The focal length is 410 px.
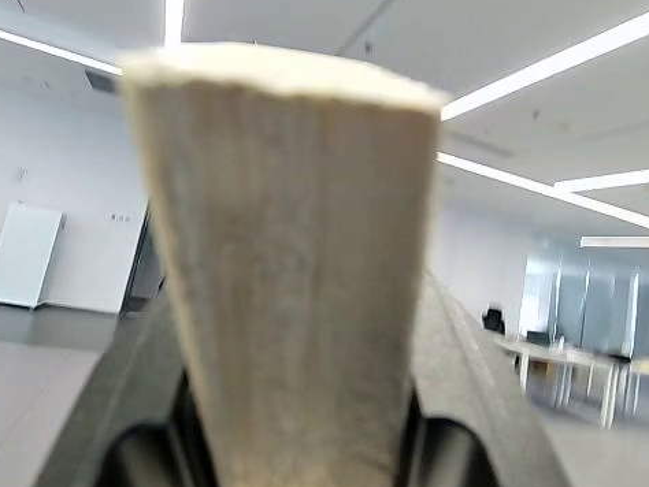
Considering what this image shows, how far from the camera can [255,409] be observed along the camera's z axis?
5.8 centimetres

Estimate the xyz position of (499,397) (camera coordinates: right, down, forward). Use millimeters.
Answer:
(24, 21, 57)

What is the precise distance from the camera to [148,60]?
4.3 centimetres

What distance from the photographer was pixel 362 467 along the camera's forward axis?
6.2 cm

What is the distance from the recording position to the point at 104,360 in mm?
62

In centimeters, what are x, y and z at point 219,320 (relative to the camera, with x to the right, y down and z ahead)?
(-1.3, 1.0, 5.2)

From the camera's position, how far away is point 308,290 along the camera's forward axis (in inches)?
2.01

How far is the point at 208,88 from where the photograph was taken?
0.044 metres

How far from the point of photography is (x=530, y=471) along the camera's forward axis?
5.0 centimetres

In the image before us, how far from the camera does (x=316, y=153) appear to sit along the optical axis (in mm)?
46

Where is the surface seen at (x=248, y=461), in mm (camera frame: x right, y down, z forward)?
(-11, 32, 62)

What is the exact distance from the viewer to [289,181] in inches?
1.83

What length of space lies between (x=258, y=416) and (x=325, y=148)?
0.038 m

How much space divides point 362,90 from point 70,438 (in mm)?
55

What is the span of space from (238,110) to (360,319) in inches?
1.14
